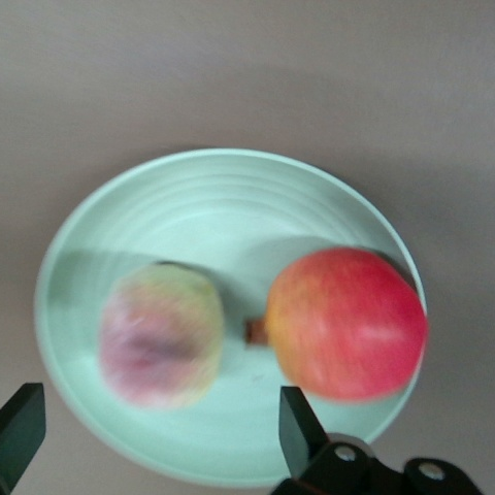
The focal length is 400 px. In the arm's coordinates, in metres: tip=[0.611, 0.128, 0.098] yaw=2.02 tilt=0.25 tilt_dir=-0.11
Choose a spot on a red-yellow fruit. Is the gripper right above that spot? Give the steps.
Red-yellow fruit: pixel (343, 325)
Where the gripper would land: (181, 338)
Offset right in the picture ~ 0.077 m
Offset up in the picture ~ 0.015 m
Picture right, in the arm's axes = (cos(yaw), sin(yaw)) = (cos(2.02), sin(2.02)) = (-0.434, 0.901)
Picture up, in the arm's axes = (-sin(yaw), cos(yaw)) = (-0.901, -0.434)
Move = offset right * picture right + offset up * picture up = 0.077 * (-0.434, 0.901) + 0.015 * (-0.901, -0.434) = (-0.047, 0.063) m
Goal = tip + move = (0.611, 0.128) + (-0.047, 0.063) = (0.564, 0.191) m
Distance to move = sqrt((-0.047)**2 + 0.063**2) = 0.079 m
Lined up (within 0.02 m)? 0.079 >= 0.02, so no
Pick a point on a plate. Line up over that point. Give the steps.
Plate: pixel (220, 228)
Where the gripper would land: (181, 338)
Offset right in the picture ~ 0.016 m
Offset up in the picture ~ 0.045 m
Picture right, in the arm's axes = (cos(yaw), sin(yaw)) = (cos(2.02), sin(2.02)) = (-0.434, 0.901)
Picture up, in the arm's axes = (-sin(yaw), cos(yaw)) = (-0.901, -0.434)
Move = offset right * picture right + offset up * picture up = 0.016 * (-0.434, 0.901) + 0.045 * (-0.901, -0.434) = (-0.047, -0.005) m
Goal = tip + move = (0.611, 0.128) + (-0.047, -0.005) = (0.564, 0.123) m
Distance to move = sqrt((-0.047)**2 + (-0.005)**2) = 0.047 m
Lined up already (within 0.02 m)? 0.047 >= 0.02, so no
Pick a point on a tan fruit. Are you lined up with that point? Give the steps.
Tan fruit: pixel (162, 336)
Where the gripper would land: (181, 338)
Offset right in the picture ~ -0.010 m
Offset up in the picture ~ 0.003 m
Picture right, in the arm's axes = (cos(yaw), sin(yaw)) = (cos(2.02), sin(2.02)) = (-0.434, 0.901)
Picture up, in the arm's axes = (-sin(yaw), cos(yaw)) = (-0.901, -0.434)
Move = offset right * picture right + offset up * picture up = -0.010 * (-0.434, 0.901) + 0.003 * (-0.901, -0.434) = (0.002, -0.010) m
Goal = tip + move = (0.611, 0.128) + (0.002, -0.010) = (0.613, 0.118) m
Distance to move = sqrt(0.002**2 + (-0.010)**2) = 0.010 m
Lined up (within 0.02 m)? 0.010 < 0.02, so yes
